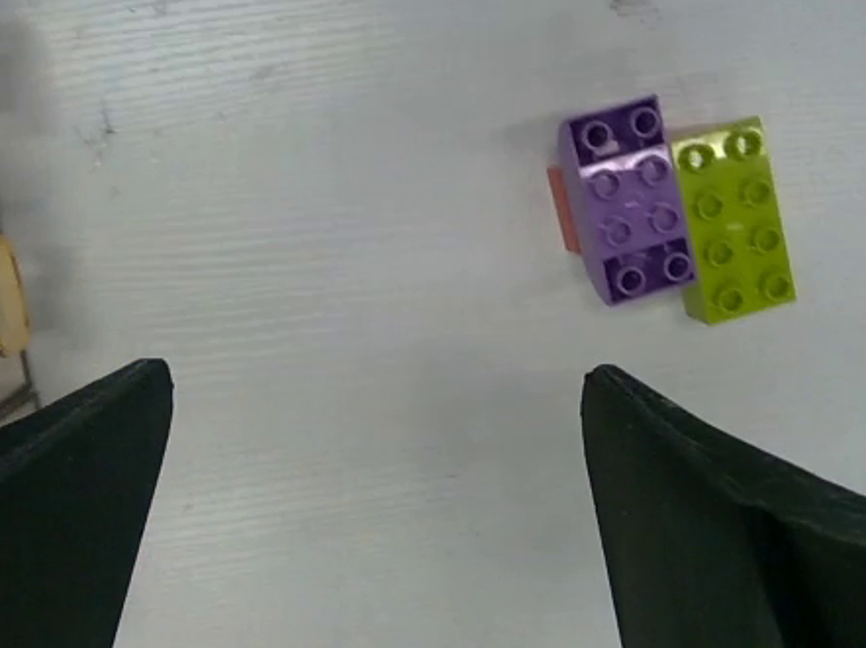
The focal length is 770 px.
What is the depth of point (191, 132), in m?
0.273
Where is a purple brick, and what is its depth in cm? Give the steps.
Pixel: (612, 151)
Endpoints: (604, 112), (648, 295)
Apparent size = √((648 − 604)² + (295 − 112)²) = 188 px
Physical size ≈ 6.1 cm
Depth = focal length × physical size / apparent size = 770 × 6.1 / 188 = 25.0 cm
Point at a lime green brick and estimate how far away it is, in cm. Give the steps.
Pixel: (721, 163)
Endpoints: (707, 132), (744, 315)
Apparent size = √((744 − 707)² + (315 − 132)²) = 187 px
Physical size ≈ 6.1 cm
Depth = focal length × physical size / apparent size = 770 × 6.1 / 187 = 25.1 cm
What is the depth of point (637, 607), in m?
0.114
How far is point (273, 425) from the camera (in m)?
0.291
